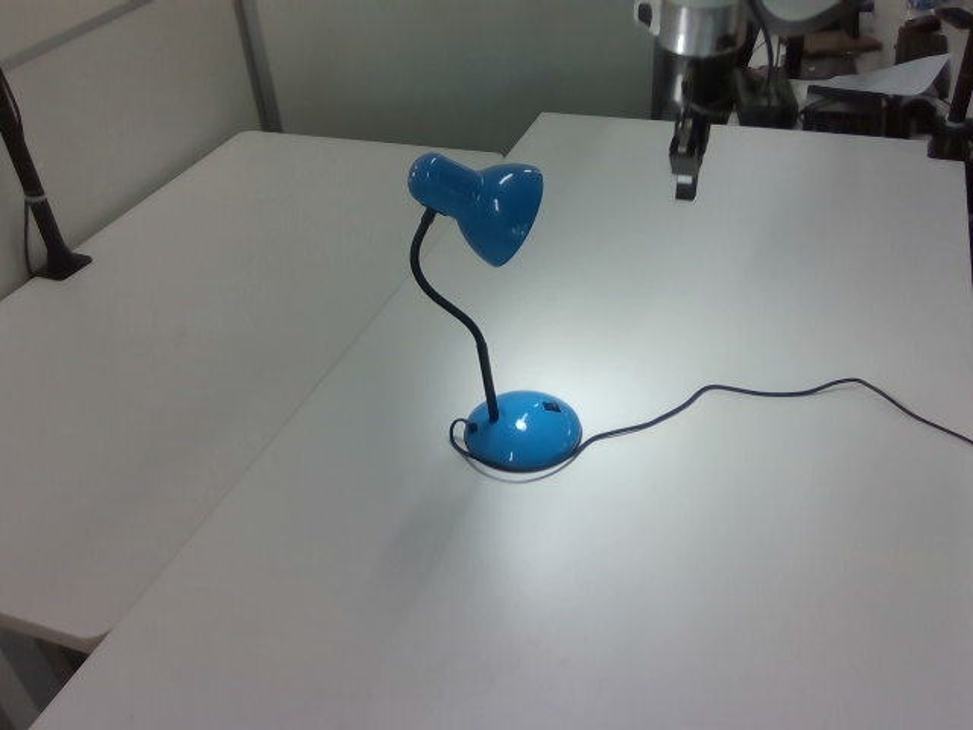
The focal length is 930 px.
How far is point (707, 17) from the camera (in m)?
0.905
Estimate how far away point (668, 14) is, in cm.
92.8
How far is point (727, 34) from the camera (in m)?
0.918
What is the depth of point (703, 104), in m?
0.969
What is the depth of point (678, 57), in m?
0.964
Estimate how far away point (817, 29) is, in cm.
81.6
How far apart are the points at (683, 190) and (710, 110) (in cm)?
9.5
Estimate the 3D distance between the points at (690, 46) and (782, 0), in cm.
14.4
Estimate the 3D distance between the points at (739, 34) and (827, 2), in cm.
14.7
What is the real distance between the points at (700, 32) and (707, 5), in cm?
2.7
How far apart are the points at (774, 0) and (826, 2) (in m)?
0.042
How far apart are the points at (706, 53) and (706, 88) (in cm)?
4.1
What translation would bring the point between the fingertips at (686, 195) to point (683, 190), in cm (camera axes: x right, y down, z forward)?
-0.7, -0.2, -1.6
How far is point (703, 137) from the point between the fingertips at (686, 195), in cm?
8.7
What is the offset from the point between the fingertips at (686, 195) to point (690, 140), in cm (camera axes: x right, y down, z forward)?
-1.2, -4.5, -7.6
